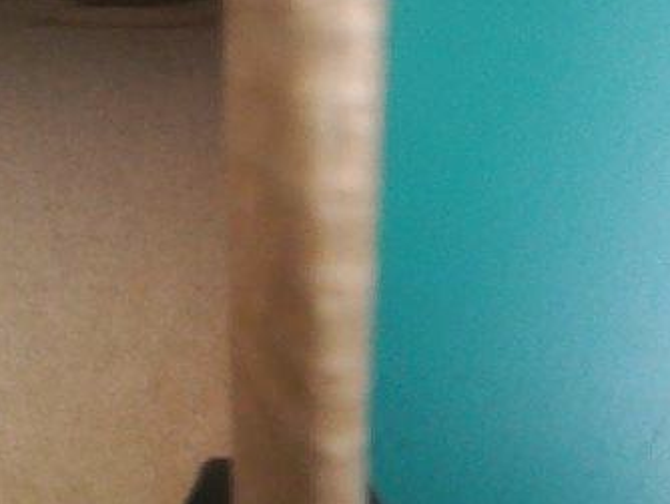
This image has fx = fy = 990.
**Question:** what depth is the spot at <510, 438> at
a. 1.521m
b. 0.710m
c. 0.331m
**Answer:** c.

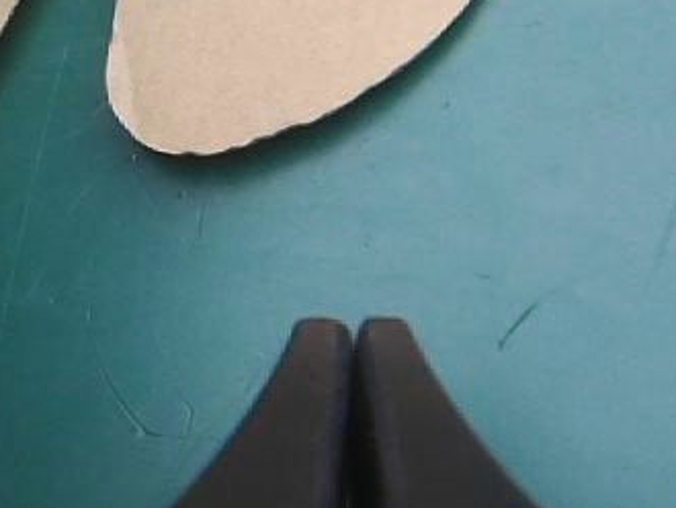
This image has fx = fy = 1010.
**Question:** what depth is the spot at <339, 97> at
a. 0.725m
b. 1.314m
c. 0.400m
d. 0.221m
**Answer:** d.

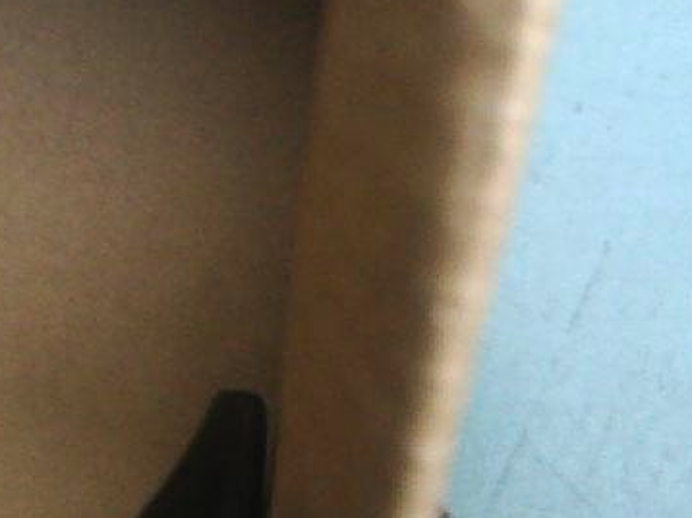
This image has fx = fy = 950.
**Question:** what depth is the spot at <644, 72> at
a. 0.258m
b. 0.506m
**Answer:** a.

